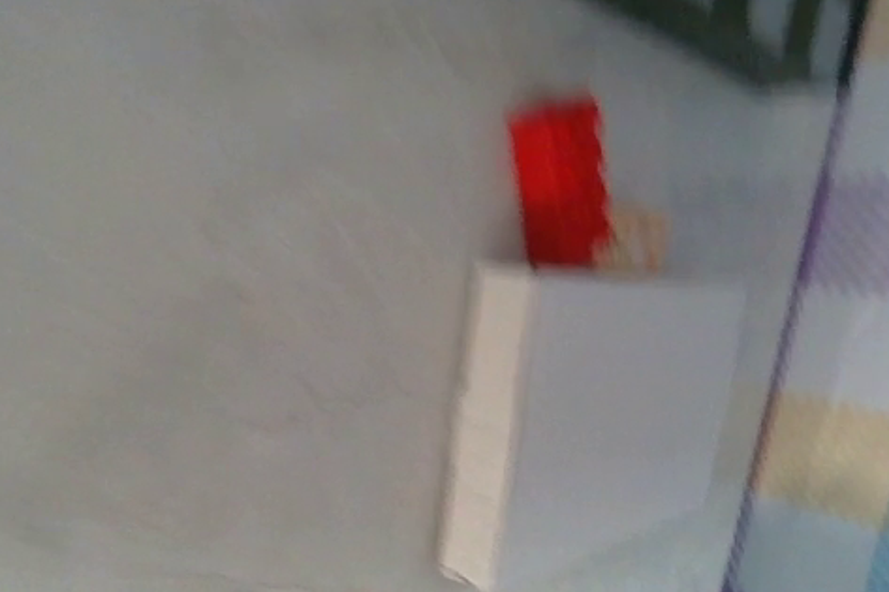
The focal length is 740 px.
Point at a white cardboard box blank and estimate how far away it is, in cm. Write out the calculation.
Position in the image: (594, 395)
Endpoints: (572, 566), (610, 281)
Span in pixels = √((610 − 572)² + (566 − 281)²) = 288 px
Actual span ≈ 13.0 cm
Distance from the camera = focal length × actual span ÷ span in pixels = 740 × 13.0 ÷ 288 = 33.4 cm
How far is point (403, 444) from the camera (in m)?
0.290
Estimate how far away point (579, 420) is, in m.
0.311
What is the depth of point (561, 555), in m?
0.326
